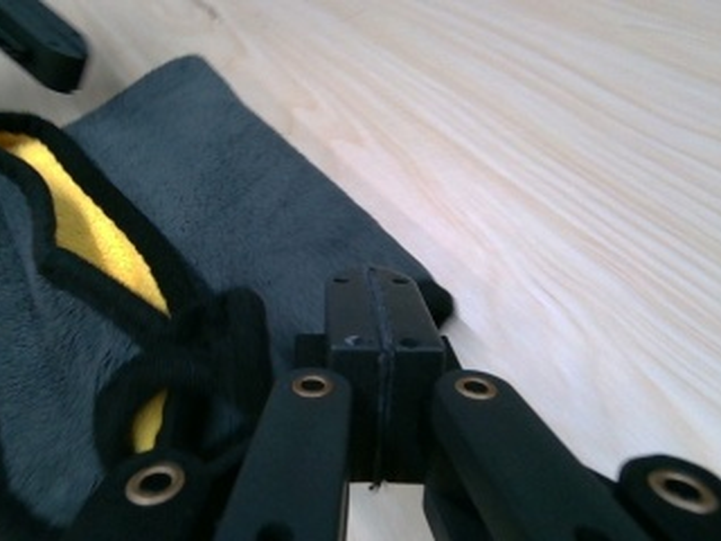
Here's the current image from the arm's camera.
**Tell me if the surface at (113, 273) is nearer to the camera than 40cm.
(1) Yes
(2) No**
(1) Yes

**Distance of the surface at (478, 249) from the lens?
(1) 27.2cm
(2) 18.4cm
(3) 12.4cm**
(2) 18.4cm

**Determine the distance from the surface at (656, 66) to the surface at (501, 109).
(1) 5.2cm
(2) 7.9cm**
(2) 7.9cm

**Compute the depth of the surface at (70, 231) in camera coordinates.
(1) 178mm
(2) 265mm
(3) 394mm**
(1) 178mm

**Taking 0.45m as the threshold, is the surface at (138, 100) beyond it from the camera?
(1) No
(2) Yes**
(1) No

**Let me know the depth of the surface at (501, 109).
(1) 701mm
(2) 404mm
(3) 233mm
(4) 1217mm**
(3) 233mm

